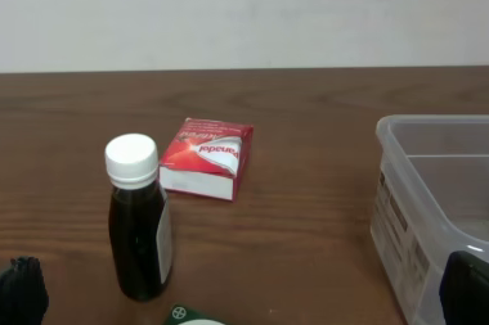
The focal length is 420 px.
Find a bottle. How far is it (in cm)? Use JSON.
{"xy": [140, 212], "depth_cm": 24.9}
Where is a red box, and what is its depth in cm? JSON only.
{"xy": [202, 161], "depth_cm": 36.6}
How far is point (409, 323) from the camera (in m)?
0.260
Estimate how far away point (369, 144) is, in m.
0.458
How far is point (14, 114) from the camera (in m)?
0.499
